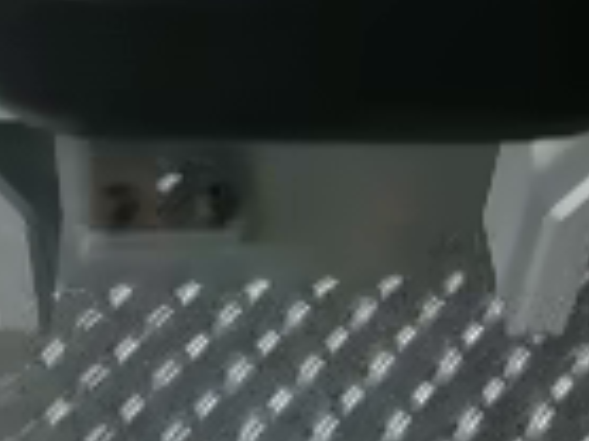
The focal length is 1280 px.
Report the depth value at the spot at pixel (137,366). 34.8 cm
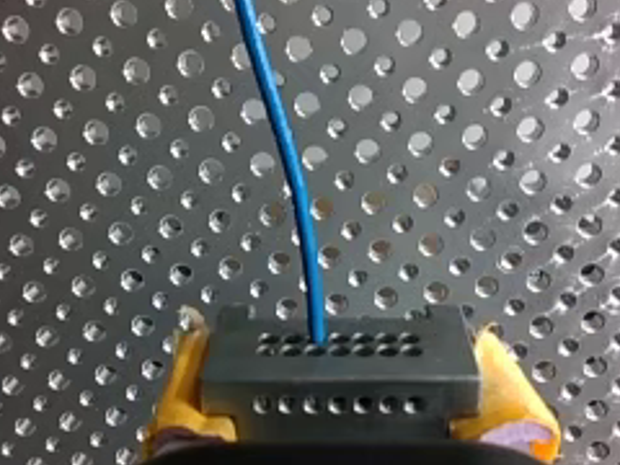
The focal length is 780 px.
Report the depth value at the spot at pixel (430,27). 27.8 cm
